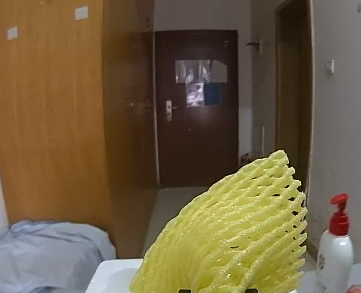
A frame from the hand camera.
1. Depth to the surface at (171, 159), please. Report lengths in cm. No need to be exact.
390cm
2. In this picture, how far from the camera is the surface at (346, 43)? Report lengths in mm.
1492mm
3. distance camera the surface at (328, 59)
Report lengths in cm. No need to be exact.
173cm
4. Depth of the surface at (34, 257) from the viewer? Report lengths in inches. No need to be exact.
43in
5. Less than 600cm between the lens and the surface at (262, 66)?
yep
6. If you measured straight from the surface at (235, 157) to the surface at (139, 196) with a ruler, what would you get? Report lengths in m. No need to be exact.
1.93m
